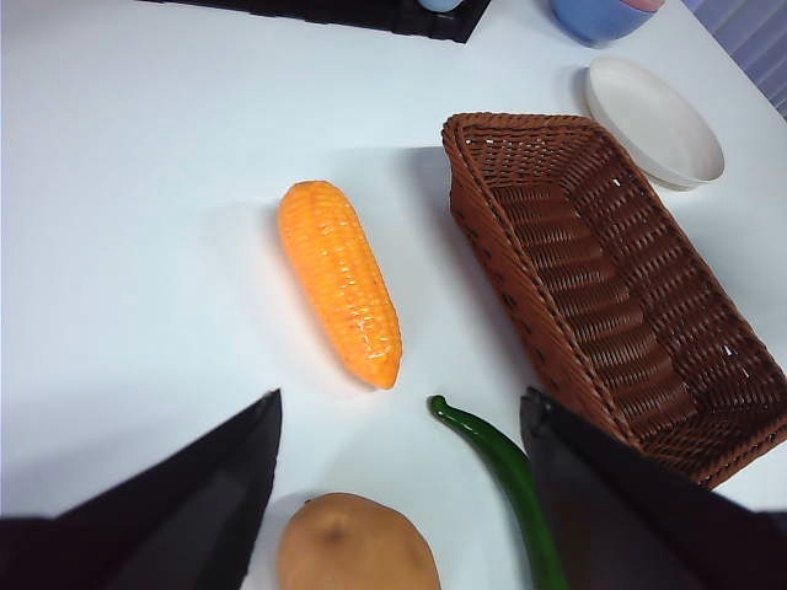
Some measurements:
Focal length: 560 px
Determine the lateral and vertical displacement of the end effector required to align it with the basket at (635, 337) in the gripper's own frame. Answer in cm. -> right: 17.8 / down: 10.9
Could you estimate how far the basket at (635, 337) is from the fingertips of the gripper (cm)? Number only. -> 34.6
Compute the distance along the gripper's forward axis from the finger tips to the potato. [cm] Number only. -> 5.9
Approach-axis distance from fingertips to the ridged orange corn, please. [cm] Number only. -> 18.7
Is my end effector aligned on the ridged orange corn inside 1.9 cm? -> No.
